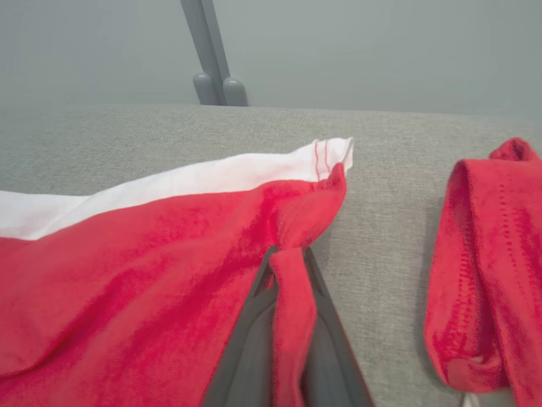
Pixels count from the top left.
### If you stretched a string from the spot at pixel (389, 127) straight to the spot at pixel (220, 114), how long would it be?
Somewhere around 142 mm.

### Which is the far one, the spot at pixel (451, 279) or the spot at pixel (389, 127)?
The spot at pixel (389, 127) is the farther one.

### I'd like the distance from the camera to the spot at pixel (495, 25).
It's about 367 mm away.

### Work out whether the spot at pixel (506, 22) or the spot at pixel (406, 187) is the more distant one.
The spot at pixel (506, 22) is further away.

